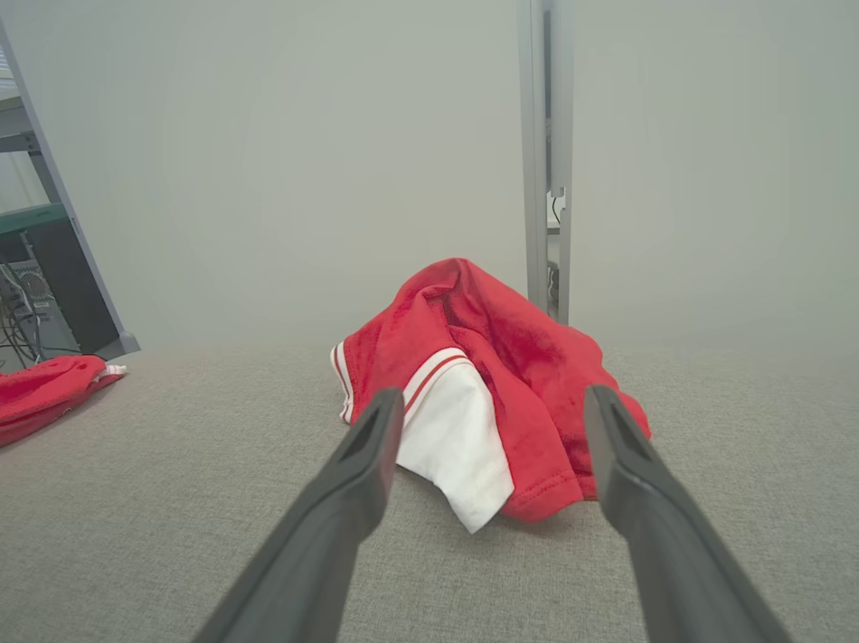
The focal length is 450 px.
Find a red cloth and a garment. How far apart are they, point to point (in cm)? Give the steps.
Red cloth: at (4, 409), depth ≈ 38.1 cm
Garment: at (494, 368), depth ≈ 29.1 cm
Difference in the image plane ≈ 43.5 cm
Depth difference = 38.1 - 29.1 = 9.0 cm
Total distance = √(difference in the image plane² + depth difference²) = √(43.5² + 9.0²) = 44.4 cm
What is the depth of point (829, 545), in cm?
22.8
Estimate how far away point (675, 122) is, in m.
0.633
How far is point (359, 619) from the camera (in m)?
0.213
